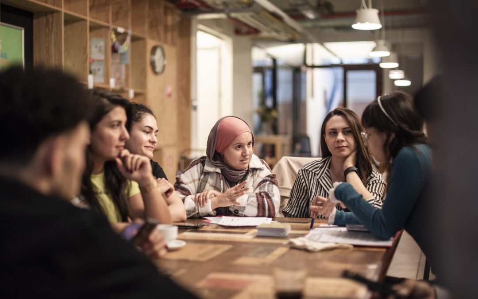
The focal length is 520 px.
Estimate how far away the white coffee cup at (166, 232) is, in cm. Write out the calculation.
Endpoints: (156, 228), (178, 228)
True size ~ 8.5 cm
Apparent size = 178 - 156 = 22 px
Depth = focal length * true size / apparent size = 520 * 8.5 / 22 = 200.9 cm
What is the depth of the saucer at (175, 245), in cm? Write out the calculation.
Endpoints: (166, 246), (186, 242)
True size ~ 7.9 cm
Apparent size = sqrt((186 - 166)**2 + (246 - 242)**2) = 20 px
Depth = focal length * true size / apparent size = 520 * 7.9 / 20 = 205.4 cm
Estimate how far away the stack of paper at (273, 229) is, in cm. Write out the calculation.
Endpoints: (256, 228), (290, 230)
True size ~ 15.2 cm
Apparent size = sqrt((290 - 256)**2 + (230 - 228)**2) = 34 px
Depth = focal length * true size / apparent size = 520 * 15.2 / 34 = 232.5 cm
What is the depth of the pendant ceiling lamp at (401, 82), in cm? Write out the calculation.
Endpoints: (393, 82), (411, 82)
True size ~ 37.9 cm
Apparent size = 411 - 393 = 18 px
Depth = focal length * true size / apparent size = 520 * 37.9 / 18 = 1094.9 cm
